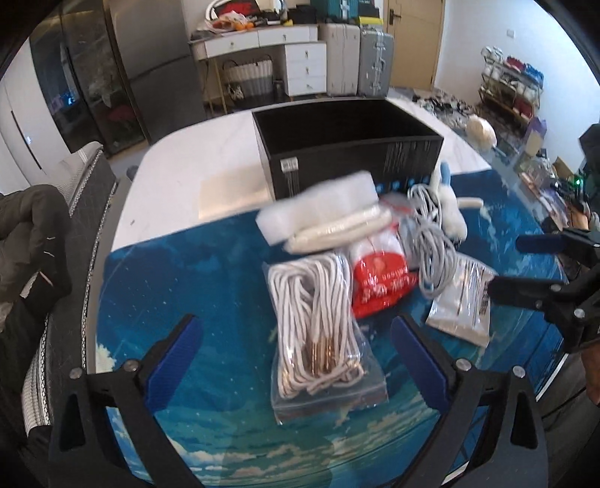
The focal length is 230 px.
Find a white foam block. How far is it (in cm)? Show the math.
Location: (330, 200)
Edges: (259, 228), (374, 183)
Size in pixels = sqrt((374 - 259)^2 + (228 - 183)^2) = 123 px
Actual size ≈ 10.5 cm
Depth = focal length * actual size / size in pixels = 230 * 10.5 / 123 = 19.6 cm
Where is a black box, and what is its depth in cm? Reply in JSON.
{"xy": [313, 141], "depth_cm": 30.0}
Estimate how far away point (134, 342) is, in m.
0.179
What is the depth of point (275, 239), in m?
0.187
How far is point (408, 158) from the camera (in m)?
0.213
